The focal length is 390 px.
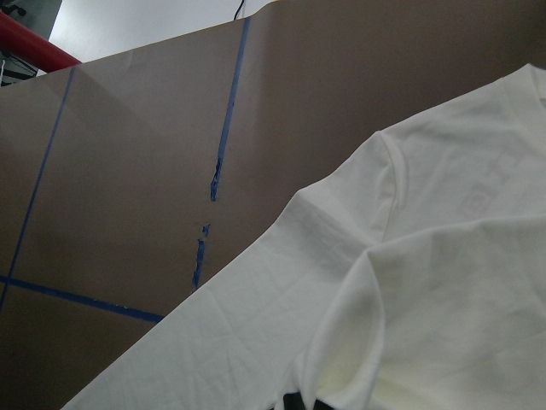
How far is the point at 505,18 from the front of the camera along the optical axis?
346 millimetres

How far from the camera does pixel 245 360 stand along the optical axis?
38.3 cm

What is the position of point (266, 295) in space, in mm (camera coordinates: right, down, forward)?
(-7, 91, 390)

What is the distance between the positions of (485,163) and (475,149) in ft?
0.048

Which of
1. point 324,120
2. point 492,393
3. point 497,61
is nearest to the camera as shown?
point 492,393

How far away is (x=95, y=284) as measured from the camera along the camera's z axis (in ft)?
1.732

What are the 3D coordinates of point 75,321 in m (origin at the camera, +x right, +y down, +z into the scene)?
(-0.266, 0.158, 0.529)

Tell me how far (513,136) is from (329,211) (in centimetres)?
16.5

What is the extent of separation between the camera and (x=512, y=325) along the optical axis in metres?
0.282

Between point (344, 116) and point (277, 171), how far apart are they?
0.294 feet

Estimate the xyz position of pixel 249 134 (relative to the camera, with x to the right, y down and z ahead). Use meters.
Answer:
(-0.029, -0.081, 0.462)

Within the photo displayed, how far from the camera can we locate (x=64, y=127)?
26.98 inches

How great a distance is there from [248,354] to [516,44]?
36.8 cm

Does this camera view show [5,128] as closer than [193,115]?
No

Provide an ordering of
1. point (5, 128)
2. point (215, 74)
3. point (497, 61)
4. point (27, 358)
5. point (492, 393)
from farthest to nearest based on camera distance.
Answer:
1. point (5, 128)
2. point (27, 358)
3. point (215, 74)
4. point (497, 61)
5. point (492, 393)

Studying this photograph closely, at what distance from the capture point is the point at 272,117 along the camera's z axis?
45.1 centimetres

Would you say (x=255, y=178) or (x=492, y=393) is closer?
(x=492, y=393)

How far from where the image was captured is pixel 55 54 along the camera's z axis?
2.669 ft

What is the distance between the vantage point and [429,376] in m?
0.296

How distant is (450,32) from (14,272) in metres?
0.704

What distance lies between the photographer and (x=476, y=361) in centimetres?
28.6

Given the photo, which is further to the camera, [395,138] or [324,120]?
[324,120]

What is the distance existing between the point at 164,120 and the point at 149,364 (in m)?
0.316
